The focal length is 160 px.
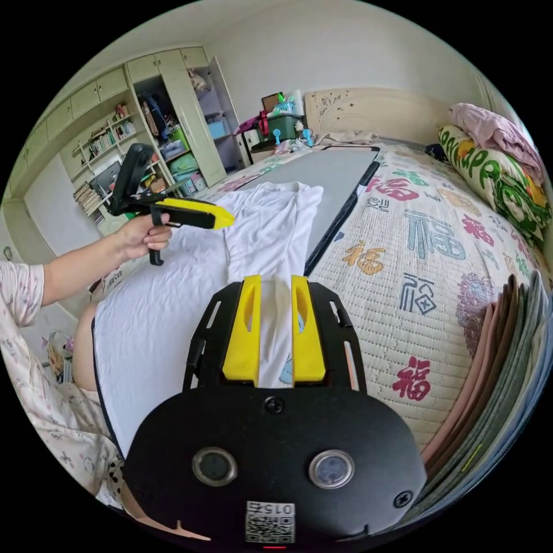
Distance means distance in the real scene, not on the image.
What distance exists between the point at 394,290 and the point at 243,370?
0.241 m

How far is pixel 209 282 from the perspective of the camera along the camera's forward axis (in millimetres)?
286

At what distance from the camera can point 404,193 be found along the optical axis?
1.203 ft

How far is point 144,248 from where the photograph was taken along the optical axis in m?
0.229

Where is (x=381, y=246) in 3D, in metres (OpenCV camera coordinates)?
(0.192, -0.063, 0.263)

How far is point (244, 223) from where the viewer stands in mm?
391

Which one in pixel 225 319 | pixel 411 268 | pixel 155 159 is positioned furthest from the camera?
pixel 155 159

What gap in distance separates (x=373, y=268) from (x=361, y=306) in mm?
75

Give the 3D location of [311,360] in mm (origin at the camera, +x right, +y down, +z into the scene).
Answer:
(14, 34, 64)

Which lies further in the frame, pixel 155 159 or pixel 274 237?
pixel 155 159

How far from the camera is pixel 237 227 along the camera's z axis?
15.27 inches

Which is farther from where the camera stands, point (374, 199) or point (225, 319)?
point (374, 199)

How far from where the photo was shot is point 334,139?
3.784 ft

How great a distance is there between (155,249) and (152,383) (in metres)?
0.227

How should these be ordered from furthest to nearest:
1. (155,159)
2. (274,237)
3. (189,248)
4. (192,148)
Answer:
(192,148) → (155,159) → (189,248) → (274,237)

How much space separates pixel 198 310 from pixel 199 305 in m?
0.011

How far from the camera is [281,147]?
1.392m

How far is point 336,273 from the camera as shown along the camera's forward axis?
25.1 cm

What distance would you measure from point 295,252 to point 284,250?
21 mm

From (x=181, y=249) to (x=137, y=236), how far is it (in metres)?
0.209

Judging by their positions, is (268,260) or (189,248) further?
(189,248)

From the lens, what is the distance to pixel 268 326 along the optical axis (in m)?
0.216

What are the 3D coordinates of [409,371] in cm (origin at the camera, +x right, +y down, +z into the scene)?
(15.8, 10.9, 13.6)
